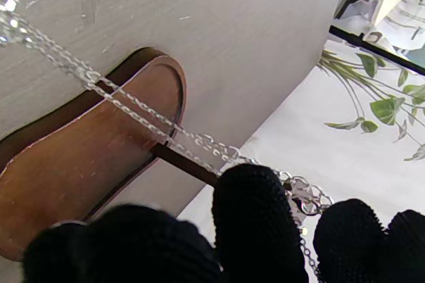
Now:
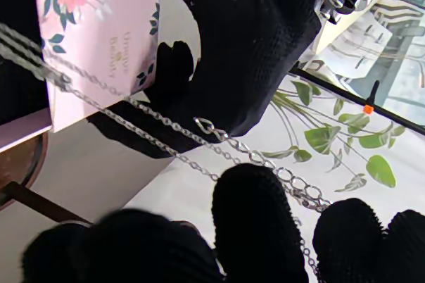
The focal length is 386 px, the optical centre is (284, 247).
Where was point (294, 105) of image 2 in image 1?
[359, 77]
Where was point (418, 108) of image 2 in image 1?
out of view
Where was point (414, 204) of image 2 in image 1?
out of view
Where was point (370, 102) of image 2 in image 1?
out of view
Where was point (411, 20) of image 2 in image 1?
out of view
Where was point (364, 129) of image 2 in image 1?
out of view
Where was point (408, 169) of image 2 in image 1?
out of view
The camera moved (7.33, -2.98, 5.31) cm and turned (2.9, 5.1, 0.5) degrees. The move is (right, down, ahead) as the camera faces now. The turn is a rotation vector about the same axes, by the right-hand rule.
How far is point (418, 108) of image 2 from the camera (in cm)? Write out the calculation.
In image 1: out of view, so can't triangulate
Depth ≈ 141.3 cm
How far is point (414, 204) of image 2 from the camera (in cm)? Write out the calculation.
In image 1: out of view, so can't triangulate
Depth ≈ 86.3 cm
